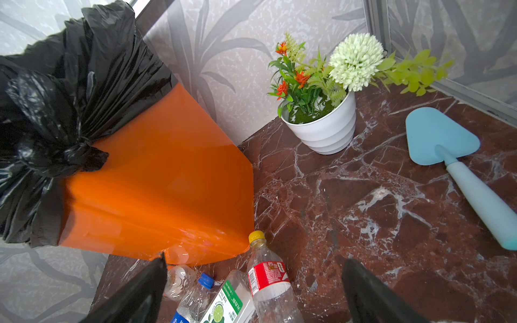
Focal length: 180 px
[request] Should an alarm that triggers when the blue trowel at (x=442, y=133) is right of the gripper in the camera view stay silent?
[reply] no
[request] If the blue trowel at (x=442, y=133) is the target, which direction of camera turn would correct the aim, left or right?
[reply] right
